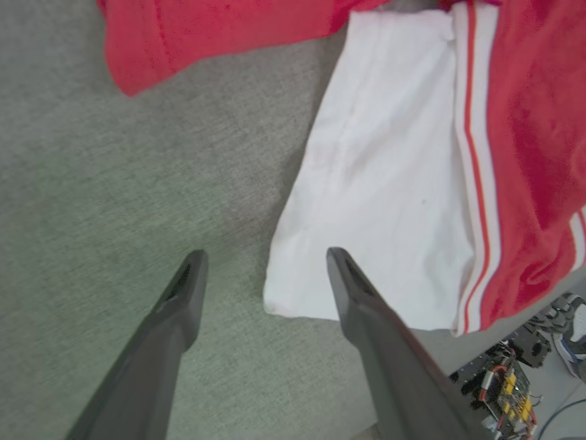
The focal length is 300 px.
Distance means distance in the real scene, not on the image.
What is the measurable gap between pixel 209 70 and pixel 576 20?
0.724 ft

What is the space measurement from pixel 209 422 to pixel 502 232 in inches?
7.86

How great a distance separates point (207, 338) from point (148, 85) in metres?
0.12

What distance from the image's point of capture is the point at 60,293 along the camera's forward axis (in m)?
0.12

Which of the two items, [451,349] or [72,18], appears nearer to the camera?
[72,18]

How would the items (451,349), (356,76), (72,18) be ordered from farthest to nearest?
(451,349)
(356,76)
(72,18)

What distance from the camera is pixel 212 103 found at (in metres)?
0.12

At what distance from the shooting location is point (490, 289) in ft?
0.66

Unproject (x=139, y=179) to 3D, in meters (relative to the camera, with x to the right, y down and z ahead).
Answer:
(-0.063, -0.017, 0.116)

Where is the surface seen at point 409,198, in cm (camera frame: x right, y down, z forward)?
(6.3, -1.2, 16.8)

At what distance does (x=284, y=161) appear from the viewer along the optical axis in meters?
0.14

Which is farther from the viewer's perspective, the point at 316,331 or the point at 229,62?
the point at 316,331

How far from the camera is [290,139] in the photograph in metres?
0.14

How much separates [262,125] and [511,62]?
146 mm

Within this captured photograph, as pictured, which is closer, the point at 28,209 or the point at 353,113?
the point at 28,209

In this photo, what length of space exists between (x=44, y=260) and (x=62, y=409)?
71mm

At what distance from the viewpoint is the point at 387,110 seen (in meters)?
0.15

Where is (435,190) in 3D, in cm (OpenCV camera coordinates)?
(8.0, -1.7, 17.3)

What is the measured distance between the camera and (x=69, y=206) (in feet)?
0.36

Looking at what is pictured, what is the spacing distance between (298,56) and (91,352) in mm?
158

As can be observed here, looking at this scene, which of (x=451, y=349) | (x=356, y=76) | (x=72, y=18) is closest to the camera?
(x=72, y=18)

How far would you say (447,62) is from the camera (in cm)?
15.6

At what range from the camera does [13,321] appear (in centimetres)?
11.2
